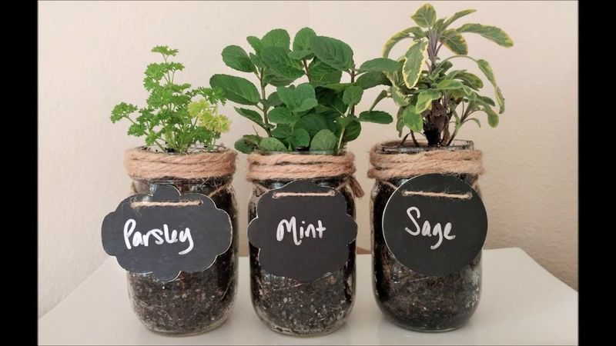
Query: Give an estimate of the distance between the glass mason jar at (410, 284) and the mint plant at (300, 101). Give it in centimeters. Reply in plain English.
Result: distance from the glass mason jar at (410, 284) to the mint plant at (300, 101) is roughly 14.9 centimeters
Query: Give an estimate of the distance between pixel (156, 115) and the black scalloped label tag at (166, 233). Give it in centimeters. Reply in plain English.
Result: distance from pixel (156, 115) to the black scalloped label tag at (166, 233) is roughly 8.1 centimeters
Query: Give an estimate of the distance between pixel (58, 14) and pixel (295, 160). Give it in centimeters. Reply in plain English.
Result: distance from pixel (58, 14) to pixel (295, 160) is roughly 27.9 centimeters
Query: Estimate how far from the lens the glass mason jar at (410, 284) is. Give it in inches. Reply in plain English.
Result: The glass mason jar at (410, 284) sits 23.4 inches from the camera.
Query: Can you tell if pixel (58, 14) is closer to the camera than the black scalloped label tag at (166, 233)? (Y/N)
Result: N.
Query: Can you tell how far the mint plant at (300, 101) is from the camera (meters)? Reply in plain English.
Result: The estimated depth of the mint plant at (300, 101) from the camera is 0.582 meters.
